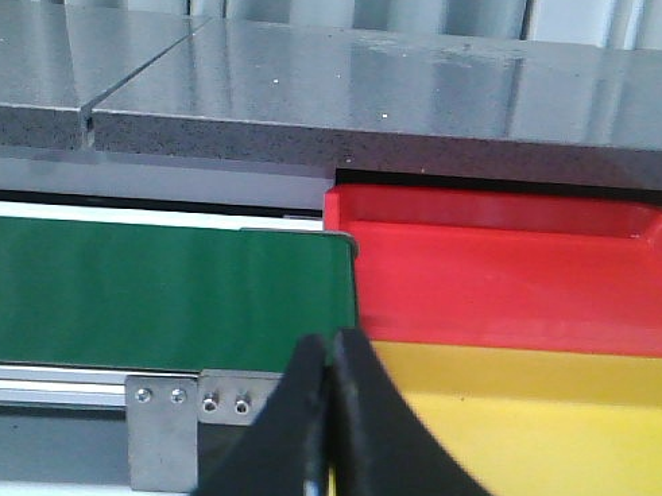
[request] Does pixel x=267, y=491 appear closer to the camera than pixel x=649, y=290 in this picture?
(A) No
(B) Yes
[reply] (B) Yes
[request] Between pixel x=539, y=220 and pixel x=93, y=175, what's the distance?
(A) 0.813m
(B) 0.418m
(C) 0.215m
[reply] (B) 0.418m
[request] the depth at pixel x=208, y=200?
(A) 0.630m
(B) 0.999m
[reply] (A) 0.630m
[request] What distance separates pixel x=93, y=175 from the camera?
(A) 0.617m
(B) 0.904m
(C) 1.325m
[reply] (A) 0.617m
[request] Say the depth of pixel x=503, y=143.
(A) 2.398m
(B) 1.184m
(C) 0.585m
[reply] (C) 0.585m
[request] depth of pixel x=401, y=198
(A) 0.617m
(B) 1.260m
[reply] (A) 0.617m
[request] Give me the depth of pixel x=539, y=220.
(A) 0.417m
(B) 0.622m
[reply] (B) 0.622m
